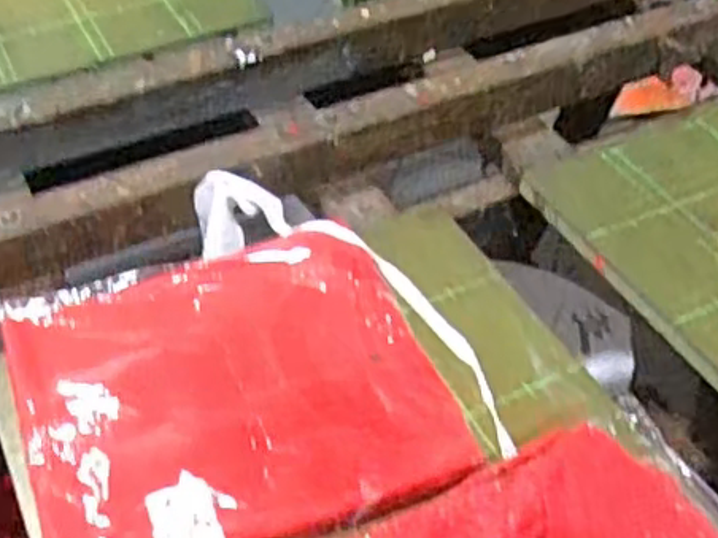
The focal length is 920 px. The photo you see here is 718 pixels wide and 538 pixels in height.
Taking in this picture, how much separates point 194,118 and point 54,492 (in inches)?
16.18

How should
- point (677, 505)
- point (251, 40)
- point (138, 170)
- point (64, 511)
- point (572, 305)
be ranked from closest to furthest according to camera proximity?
point (677, 505), point (64, 511), point (138, 170), point (251, 40), point (572, 305)

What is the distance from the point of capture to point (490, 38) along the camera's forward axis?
103.0cm

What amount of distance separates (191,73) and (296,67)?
0.355 ft

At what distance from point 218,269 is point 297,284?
6.3 centimetres

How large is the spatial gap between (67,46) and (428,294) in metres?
0.49

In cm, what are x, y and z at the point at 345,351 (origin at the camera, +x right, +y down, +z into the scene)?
(-1.1, 5.9, 67.3)

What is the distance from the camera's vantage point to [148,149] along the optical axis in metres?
0.87

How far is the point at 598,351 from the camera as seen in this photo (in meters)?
1.56

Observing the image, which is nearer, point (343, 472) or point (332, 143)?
point (343, 472)

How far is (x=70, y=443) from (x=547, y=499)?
1.008 feet

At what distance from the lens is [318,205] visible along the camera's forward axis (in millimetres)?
830

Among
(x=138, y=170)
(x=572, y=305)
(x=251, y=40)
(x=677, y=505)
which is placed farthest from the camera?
(x=572, y=305)

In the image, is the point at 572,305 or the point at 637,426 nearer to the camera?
the point at 637,426

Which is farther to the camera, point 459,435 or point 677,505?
point 459,435

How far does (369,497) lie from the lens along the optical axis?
1.961 ft

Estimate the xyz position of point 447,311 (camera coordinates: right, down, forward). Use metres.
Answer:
(0.068, 0.033, 0.738)

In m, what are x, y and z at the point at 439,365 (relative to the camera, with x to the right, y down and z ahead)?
(0.056, 0.069, 0.678)

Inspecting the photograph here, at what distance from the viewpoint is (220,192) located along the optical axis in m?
0.76

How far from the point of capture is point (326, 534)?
0.58m

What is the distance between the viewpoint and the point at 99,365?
64.7 cm

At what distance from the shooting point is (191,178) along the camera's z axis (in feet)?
2.49

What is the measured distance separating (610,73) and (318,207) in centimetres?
33.7
